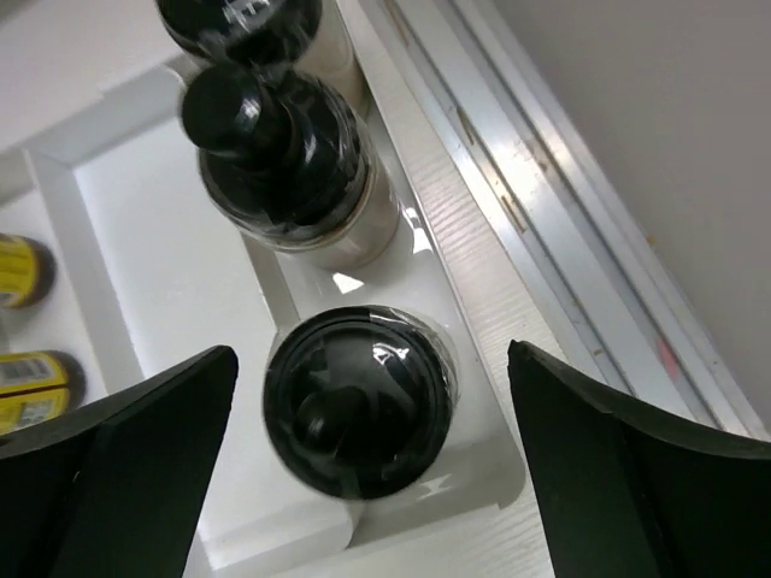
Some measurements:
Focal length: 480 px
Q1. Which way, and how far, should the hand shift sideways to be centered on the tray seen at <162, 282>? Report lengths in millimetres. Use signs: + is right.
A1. -125

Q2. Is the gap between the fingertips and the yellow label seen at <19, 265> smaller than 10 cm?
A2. nope

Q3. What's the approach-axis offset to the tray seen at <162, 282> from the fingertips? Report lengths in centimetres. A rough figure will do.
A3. 10

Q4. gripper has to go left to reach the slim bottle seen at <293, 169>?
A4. yep

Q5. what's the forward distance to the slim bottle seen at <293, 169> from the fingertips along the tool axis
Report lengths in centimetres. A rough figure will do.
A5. 5

